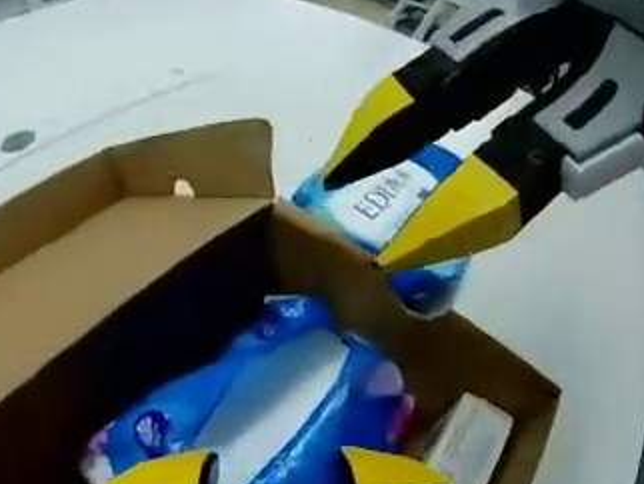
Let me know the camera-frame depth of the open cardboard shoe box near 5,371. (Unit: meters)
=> 0.112
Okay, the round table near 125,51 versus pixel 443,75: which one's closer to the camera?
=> pixel 443,75
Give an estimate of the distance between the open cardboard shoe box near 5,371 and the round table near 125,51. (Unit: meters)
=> 0.532
